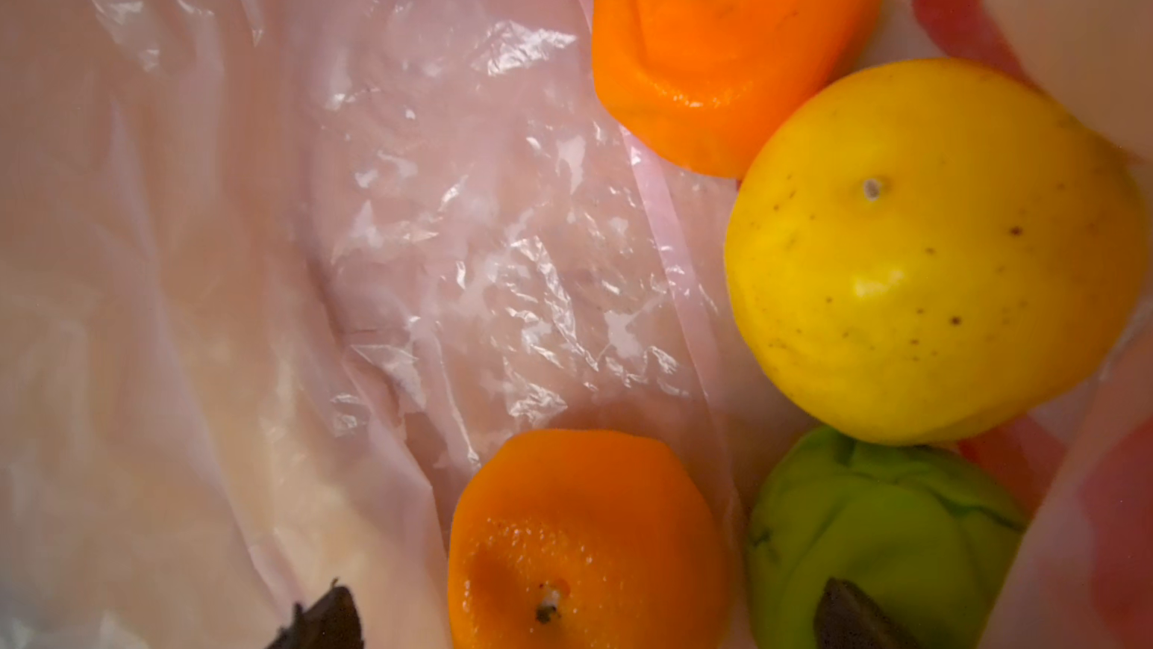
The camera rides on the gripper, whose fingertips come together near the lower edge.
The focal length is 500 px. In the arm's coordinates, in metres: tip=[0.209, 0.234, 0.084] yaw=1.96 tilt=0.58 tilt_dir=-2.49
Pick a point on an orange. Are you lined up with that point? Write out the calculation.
Orange: at (584, 588)
Going straight down, the gripper lands at: (614, 569)
Error right in the image ~ -0.007 m
Error up in the image ~ -0.005 m
Image right, in the arm's axes = (cos(yaw), sin(yaw)) = (cos(1.96), sin(1.96)) = (-0.379, 0.925)
Image up, in the arm's axes = (-sin(yaw), cos(yaw)) = (-0.925, -0.379)
Move = error right * image right + error up * image up = -0.007 * (-0.379, 0.925) + (-0.005) * (-0.925, -0.379) = (0.007, -0.005) m
Goal = tip + move = (0.209, 0.234) + (0.007, -0.005) = (0.216, 0.229) m
Distance to move = sqrt(0.007**2 + (-0.005)**2) = 0.009 m
Lined up (within 0.02 m)? 0.009 < 0.02, so yes
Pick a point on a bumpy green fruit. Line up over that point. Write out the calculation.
Bumpy green fruit: at (894, 525)
Going straight down, the gripper lands at: (614, 569)
Error right in the image ~ 0.059 m
Error up in the image ~ 0.014 m
Image right, in the arm's axes = (cos(yaw), sin(yaw)) = (cos(1.96), sin(1.96)) = (-0.379, 0.925)
Image up, in the arm's axes = (-sin(yaw), cos(yaw)) = (-0.925, -0.379)
Move = error right * image right + error up * image up = 0.059 * (-0.379, 0.925) + 0.014 * (-0.925, -0.379) = (-0.035, 0.049) m
Goal = tip + move = (0.209, 0.234) + (-0.035, 0.049) = (0.174, 0.283) m
Distance to move = sqrt((-0.035)**2 + 0.049**2) = 0.060 m
Lined up before the move (within 0.02 m)? 0.060 >= 0.02, so no
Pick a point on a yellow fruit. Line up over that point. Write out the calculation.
Yellow fruit: at (931, 245)
Going straight down, the gripper lands at: (614, 569)
Error right in the image ~ 0.059 m
Error up in the image ~ 0.063 m
Image right, in the arm's axes = (cos(yaw), sin(yaw)) = (cos(1.96), sin(1.96)) = (-0.379, 0.925)
Image up, in the arm's axes = (-sin(yaw), cos(yaw)) = (-0.925, -0.379)
Move = error right * image right + error up * image up = 0.059 * (-0.379, 0.925) + 0.063 * (-0.925, -0.379) = (-0.081, 0.031) m
Goal = tip + move = (0.209, 0.234) + (-0.081, 0.031) = (0.128, 0.265) m
Distance to move = sqrt((-0.081)**2 + 0.031**2) = 0.087 m
Lined up before the move (within 0.02 m)? 0.087 >= 0.02, so no
